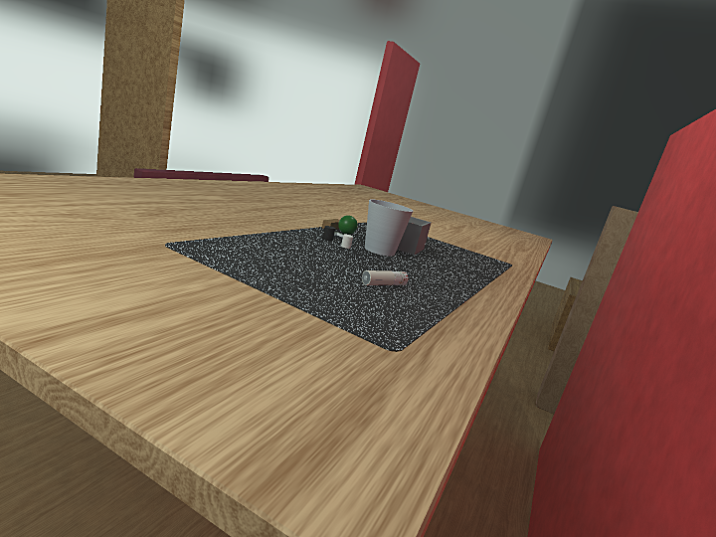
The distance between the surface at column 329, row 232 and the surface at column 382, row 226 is 0.10 m.
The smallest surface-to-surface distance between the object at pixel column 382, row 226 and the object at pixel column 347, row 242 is 0.03 m.
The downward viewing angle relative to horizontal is 16 degrees.
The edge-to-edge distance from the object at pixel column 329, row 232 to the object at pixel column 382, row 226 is 0.06 m.
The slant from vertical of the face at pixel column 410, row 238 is 0 degrees.
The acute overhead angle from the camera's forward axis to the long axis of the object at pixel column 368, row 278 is 53 degrees.
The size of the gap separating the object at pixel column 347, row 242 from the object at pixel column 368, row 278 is 0.16 m.
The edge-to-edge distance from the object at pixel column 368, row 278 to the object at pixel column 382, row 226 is 0.15 m.
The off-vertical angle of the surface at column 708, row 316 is 0 degrees.
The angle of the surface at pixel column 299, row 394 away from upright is 90 degrees.
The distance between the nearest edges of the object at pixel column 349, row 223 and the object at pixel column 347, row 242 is 0.08 m.
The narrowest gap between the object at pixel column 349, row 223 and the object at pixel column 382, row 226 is 0.05 m.
